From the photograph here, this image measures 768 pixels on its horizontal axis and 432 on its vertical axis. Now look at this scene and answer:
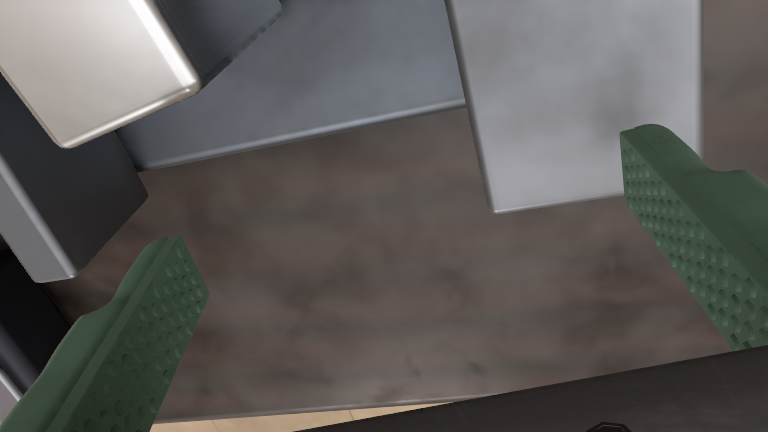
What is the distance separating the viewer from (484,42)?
153 mm

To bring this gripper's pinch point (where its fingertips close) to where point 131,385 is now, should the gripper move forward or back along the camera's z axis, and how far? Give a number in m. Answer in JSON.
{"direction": "back", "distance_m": 0.032}

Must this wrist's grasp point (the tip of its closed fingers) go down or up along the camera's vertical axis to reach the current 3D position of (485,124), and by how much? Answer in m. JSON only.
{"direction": "up", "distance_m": 0.026}

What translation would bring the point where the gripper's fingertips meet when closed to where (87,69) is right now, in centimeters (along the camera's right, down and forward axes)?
(-7.8, -3.7, -0.3)

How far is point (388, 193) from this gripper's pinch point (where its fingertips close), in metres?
0.133

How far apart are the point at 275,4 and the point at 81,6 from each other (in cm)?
7.7

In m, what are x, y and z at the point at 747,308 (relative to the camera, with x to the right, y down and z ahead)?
(0.055, 0.014, 0.091)

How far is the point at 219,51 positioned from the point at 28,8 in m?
0.045

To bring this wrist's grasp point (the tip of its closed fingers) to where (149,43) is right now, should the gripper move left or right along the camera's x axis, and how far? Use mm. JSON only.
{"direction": "left", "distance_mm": 60}

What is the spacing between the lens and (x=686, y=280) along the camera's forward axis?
0.378 ft

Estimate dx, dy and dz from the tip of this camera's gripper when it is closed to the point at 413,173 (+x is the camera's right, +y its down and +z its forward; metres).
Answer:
(0.010, -0.020, 0.125)

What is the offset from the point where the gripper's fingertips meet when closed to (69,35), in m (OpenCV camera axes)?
(-0.080, -0.044, -0.007)

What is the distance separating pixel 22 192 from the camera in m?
0.201

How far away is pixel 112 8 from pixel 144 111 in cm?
2.6

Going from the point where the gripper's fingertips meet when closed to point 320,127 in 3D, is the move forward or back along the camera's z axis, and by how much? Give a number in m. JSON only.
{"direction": "forward", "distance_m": 0.086}

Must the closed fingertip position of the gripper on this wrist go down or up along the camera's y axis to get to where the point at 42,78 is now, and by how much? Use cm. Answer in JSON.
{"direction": "up", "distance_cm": 3.6}

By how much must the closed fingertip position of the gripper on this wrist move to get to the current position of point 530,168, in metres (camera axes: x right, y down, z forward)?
(0.038, -0.014, 0.017)

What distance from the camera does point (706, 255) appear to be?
4.03 inches

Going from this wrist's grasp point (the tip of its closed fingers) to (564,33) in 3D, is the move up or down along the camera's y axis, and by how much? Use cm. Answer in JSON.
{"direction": "up", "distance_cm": 4.6}

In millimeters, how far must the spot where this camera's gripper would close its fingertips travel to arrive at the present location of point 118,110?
77
